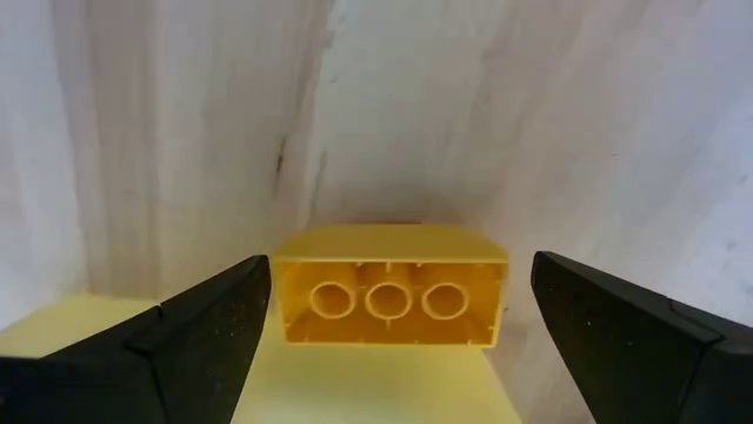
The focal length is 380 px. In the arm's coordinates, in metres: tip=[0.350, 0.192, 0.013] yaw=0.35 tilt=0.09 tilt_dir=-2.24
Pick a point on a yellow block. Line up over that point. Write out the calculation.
Yellow block: pixel (388, 286)
Going straight down, the gripper lands at: (412, 276)
Offset right in the image ≈ -0.007 m
Offset up in the image ≈ -0.002 m
Image right, in the arm's axes = (cos(yaw), sin(yaw)) = (cos(0.35), sin(0.35)) = (0.939, 0.343)
Image up, in the arm's axes = (-sin(yaw), cos(yaw)) = (-0.343, 0.939)
Move = offset right · image right + offset up · image up = -0.007 · (0.939, 0.343) + (-0.002) · (-0.343, 0.939) = (-0.006, -0.004) m
Goal = tip + move = (0.350, 0.192) + (-0.006, -0.004) = (0.344, 0.188) m
Distance to move = √((-0.006)² + (-0.004)²) = 0.007 m
Lined up before moving (within 0.02 m)? 0.007 < 0.02, so yes
